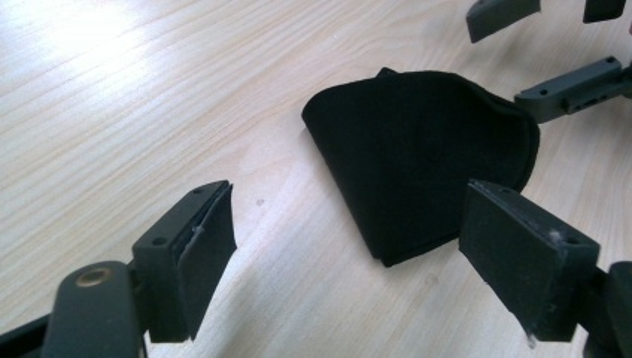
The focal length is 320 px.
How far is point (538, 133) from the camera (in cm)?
15.0
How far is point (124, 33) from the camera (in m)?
0.19
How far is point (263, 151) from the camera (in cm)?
16.7
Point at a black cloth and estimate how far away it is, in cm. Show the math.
Pixel: (415, 133)
Endpoints: (340, 189), (510, 103)
Span in pixels = √((510 − 340)² + (189 − 103)²) = 191 px
Real span ≈ 9.0 cm
Distance = focal length × real span / span in pixels = 320 × 9.0 / 191 = 15.1 cm
